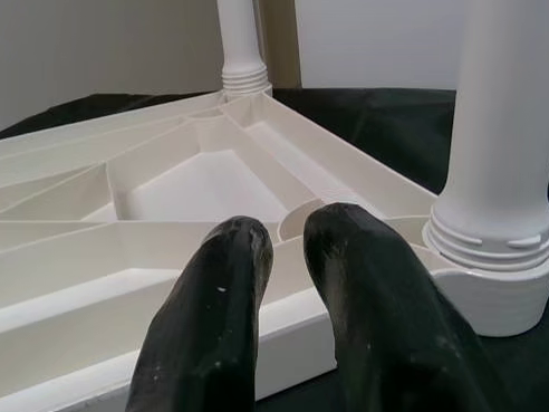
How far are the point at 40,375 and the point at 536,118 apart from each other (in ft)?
0.669

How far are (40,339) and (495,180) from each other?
18.3cm

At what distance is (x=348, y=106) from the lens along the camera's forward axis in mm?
439

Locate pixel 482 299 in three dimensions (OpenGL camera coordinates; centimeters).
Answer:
(8.1, -3.6, -18.3)

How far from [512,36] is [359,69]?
316mm

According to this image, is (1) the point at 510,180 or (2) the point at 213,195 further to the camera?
(2) the point at 213,195

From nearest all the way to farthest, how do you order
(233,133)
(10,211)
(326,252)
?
1. (326,252)
2. (10,211)
3. (233,133)

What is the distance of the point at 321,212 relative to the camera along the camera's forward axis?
9.4 cm

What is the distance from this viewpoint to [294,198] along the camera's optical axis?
0.271 m

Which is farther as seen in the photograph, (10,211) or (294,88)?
(294,88)

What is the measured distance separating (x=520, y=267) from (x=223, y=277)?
0.487ft

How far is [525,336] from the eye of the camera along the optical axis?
18.6cm

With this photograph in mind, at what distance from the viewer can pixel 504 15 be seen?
14.8 cm

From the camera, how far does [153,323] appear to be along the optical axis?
0.070 meters

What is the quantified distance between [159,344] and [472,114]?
0.483 ft

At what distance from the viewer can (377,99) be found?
1.452ft

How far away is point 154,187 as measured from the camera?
336 millimetres

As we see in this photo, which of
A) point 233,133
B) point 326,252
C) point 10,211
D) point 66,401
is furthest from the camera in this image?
point 233,133

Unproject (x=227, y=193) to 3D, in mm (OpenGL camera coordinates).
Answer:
(-33, 9, -312)

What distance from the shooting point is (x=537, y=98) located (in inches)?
6.20

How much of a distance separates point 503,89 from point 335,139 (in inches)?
6.07

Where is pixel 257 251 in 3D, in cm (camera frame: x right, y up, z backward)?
(-0.3, -0.8, -8.5)

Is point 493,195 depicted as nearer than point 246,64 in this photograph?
Yes
